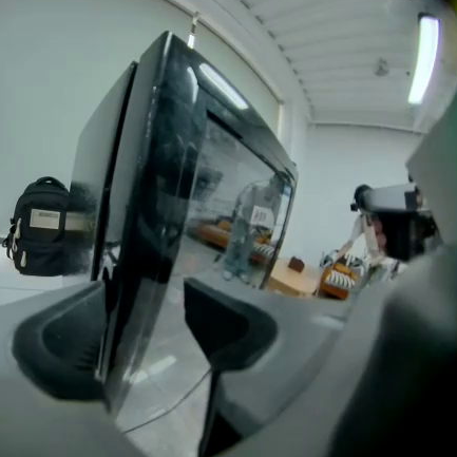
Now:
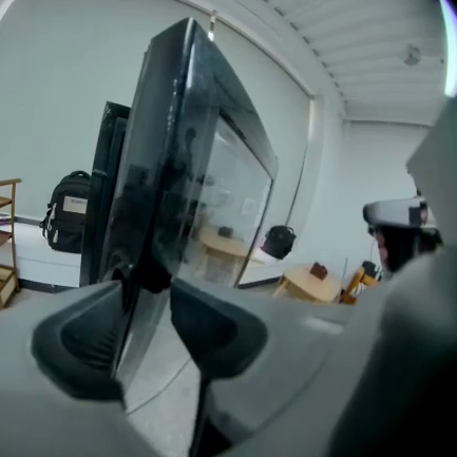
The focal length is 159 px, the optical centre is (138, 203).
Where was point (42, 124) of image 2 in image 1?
[4, 121]
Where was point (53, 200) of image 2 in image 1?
[17, 214]
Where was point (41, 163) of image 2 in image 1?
[2, 168]
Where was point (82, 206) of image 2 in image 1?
[54, 220]
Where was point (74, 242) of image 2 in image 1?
[48, 263]
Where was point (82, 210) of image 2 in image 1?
[54, 225]
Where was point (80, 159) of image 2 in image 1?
[50, 166]
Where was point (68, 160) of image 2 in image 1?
[34, 165]
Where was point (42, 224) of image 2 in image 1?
[6, 242]
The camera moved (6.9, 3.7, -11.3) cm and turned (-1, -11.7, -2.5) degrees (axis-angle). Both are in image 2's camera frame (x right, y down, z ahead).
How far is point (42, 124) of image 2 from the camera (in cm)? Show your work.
Same point in image 1: (4, 121)
Lens distortion: too large to triangulate
Depth by eye: about 88.2 cm
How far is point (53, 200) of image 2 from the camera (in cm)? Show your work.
Same point in image 1: (17, 214)
Lens distortion: too large to triangulate
Depth by eye: about 84.1 cm
